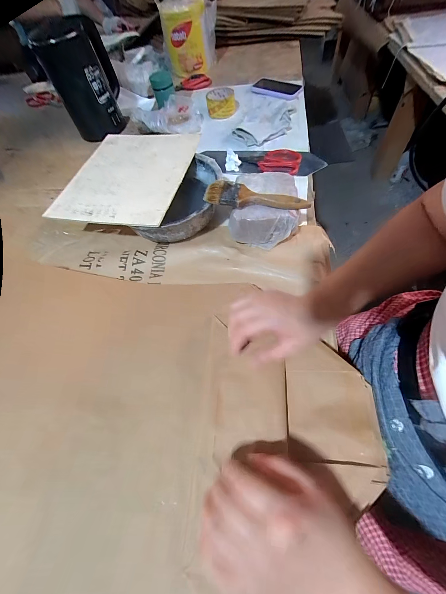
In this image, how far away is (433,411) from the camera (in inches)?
8.26

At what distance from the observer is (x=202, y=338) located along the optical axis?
0.333 m

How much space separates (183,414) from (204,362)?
6.6 cm

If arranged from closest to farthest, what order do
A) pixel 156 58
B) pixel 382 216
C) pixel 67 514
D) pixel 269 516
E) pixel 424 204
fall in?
pixel 269 516 < pixel 67 514 < pixel 424 204 < pixel 156 58 < pixel 382 216

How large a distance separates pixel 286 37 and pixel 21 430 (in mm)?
1574

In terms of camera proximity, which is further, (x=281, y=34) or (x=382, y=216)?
(x=382, y=216)

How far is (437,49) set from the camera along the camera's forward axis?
1.074 m

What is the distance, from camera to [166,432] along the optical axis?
281 mm

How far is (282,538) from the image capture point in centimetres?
15.9

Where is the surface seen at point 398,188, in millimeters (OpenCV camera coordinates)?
(1017, -631, 1365)

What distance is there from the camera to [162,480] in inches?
10.14

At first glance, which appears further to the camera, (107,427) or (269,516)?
(107,427)

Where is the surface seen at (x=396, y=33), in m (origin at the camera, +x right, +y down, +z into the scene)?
(0.838, -1.277, 1.138)

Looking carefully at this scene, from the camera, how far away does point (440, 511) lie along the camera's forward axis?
237 millimetres

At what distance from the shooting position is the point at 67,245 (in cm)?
51.1

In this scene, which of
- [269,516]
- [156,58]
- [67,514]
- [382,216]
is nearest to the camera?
[269,516]

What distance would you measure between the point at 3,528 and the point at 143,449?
0.144 meters

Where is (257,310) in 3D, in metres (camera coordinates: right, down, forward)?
(0.040, 0.016, 0.270)

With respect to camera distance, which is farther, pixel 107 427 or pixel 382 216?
pixel 382 216

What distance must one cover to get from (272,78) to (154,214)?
31.80 inches

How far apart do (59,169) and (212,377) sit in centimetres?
77.3

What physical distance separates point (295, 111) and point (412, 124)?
0.918m

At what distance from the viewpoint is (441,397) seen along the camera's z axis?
20.6 cm
